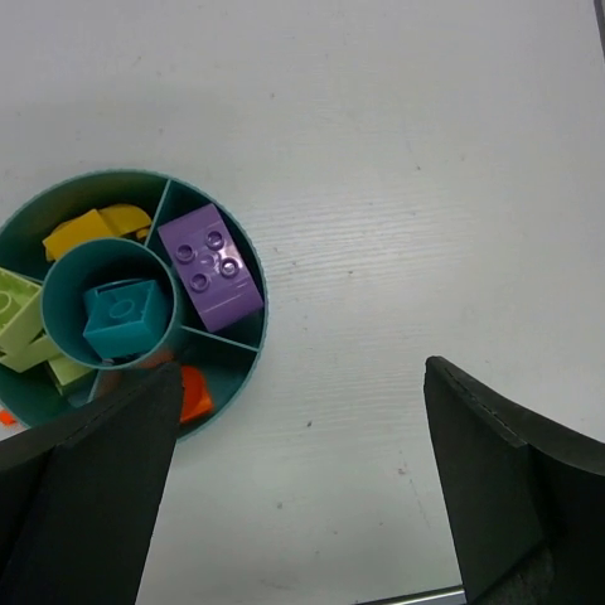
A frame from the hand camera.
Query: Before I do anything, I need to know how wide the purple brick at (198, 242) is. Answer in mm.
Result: 31 mm
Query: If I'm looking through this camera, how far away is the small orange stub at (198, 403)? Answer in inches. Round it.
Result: 11 in
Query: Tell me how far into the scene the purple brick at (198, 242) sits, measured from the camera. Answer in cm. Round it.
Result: 25 cm
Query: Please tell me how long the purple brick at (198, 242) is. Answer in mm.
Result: 59 mm
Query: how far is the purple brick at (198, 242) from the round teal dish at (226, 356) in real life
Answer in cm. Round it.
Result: 8 cm
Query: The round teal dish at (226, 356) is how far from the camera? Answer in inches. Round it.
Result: 12 in
